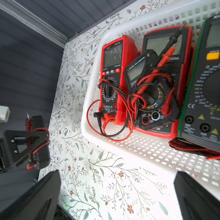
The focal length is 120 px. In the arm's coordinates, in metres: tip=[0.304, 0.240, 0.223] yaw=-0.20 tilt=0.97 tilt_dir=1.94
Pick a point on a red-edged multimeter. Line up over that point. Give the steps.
Red-edged multimeter: at (182, 63)
Spot straight below the gripper: (167, 165)
Gap right in the image: about 0.040 m
Gap up in the image: about 0.151 m
Image right, in the arm's axes = (cos(yaw), sin(yaw)) = (cos(-0.20), sin(-0.20)) = (0.980, -0.199)
Image up, in the arm's axes = (-sin(yaw), cos(yaw)) = (0.199, 0.980)
Move = gap right * image right + gap up * image up = 0.040 * (0.980, -0.199) + 0.151 * (0.199, 0.980) = (0.069, 0.140) m
Target = tip + move = (0.304, 0.240) + (0.069, 0.140) = (0.373, 0.380) m
Length of the move = sqrt(0.069^2 + 0.140^2) = 0.156 m
Lined up before moving (within 0.02 m)? 0.156 >= 0.02, so no
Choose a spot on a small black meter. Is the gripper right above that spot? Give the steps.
Small black meter: at (135, 70)
Spot straight below the gripper: (167, 165)
Gap right in the image: about -0.030 m
Gap up in the image: about 0.145 m
Image right, in the arm's axes = (cos(yaw), sin(yaw)) = (cos(-0.20), sin(-0.20)) = (0.980, -0.199)
Image up, in the arm's axes = (-sin(yaw), cos(yaw)) = (0.199, 0.980)
Move = gap right * image right + gap up * image up = -0.030 * (0.980, -0.199) + 0.145 * (0.199, 0.980) = (-0.001, 0.148) m
Target = tip + move = (0.304, 0.240) + (-0.001, 0.148) = (0.303, 0.388) m
Length of the move = sqrt((-0.001)^2 + 0.148^2) = 0.148 m
Lined up (within 0.02 m)? 0.148 >= 0.02, so no
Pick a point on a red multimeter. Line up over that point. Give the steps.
Red multimeter: at (115, 76)
Spot straight below the gripper: (167, 165)
Gap right in the image: about -0.085 m
Gap up in the image: about 0.159 m
Image right, in the arm's axes = (cos(yaw), sin(yaw)) = (cos(-0.20), sin(-0.20)) = (0.980, -0.199)
Image up, in the arm's axes = (-sin(yaw), cos(yaw)) = (0.199, 0.980)
Move = gap right * image right + gap up * image up = -0.085 * (0.980, -0.199) + 0.159 * (0.199, 0.980) = (-0.052, 0.173) m
Target = tip + move = (0.304, 0.240) + (-0.052, 0.173) = (0.252, 0.413) m
Length of the move = sqrt((-0.052)^2 + 0.173^2) = 0.181 m
Lined up before moving (within 0.02 m)? 0.181 >= 0.02, so no
